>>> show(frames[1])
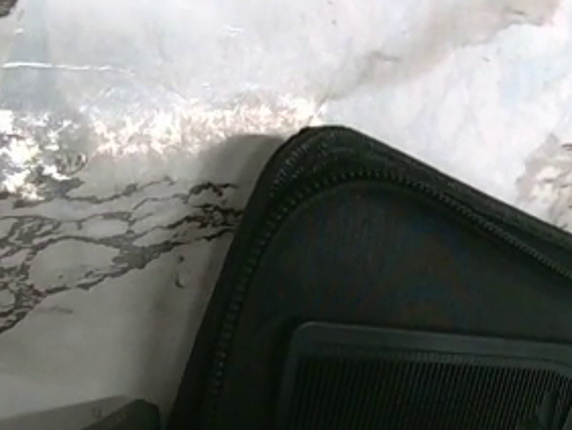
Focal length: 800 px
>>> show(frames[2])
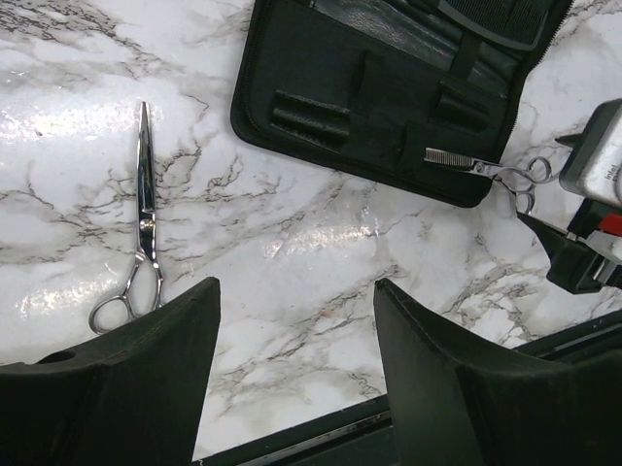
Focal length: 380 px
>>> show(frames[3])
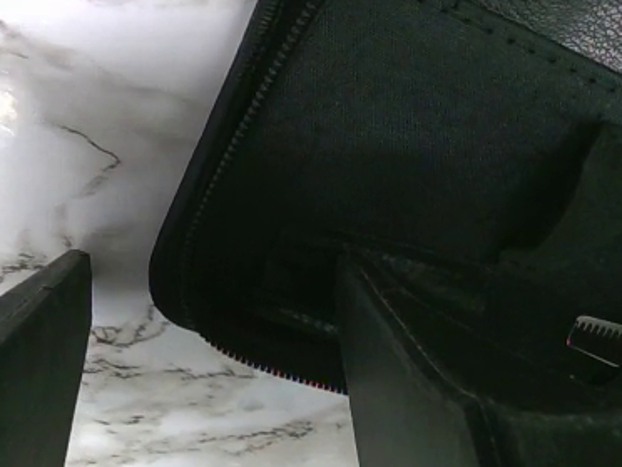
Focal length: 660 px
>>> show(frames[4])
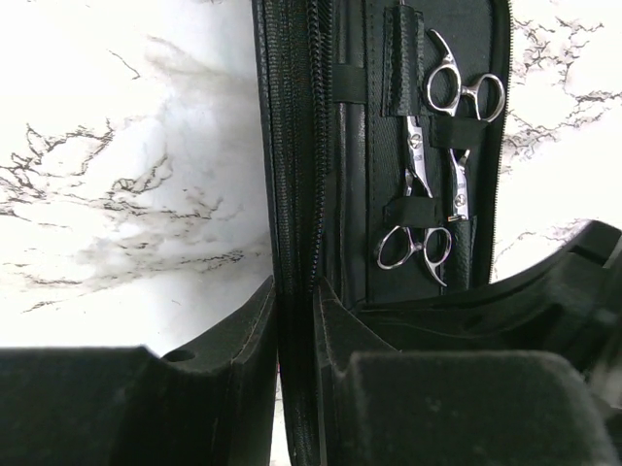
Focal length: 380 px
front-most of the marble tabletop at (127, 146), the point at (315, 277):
the point at (315, 277)
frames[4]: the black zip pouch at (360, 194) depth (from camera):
21.6 centimetres
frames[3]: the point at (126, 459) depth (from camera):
18.2 centimetres
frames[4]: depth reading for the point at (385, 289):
23.9 centimetres
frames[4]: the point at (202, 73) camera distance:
17.2 centimetres
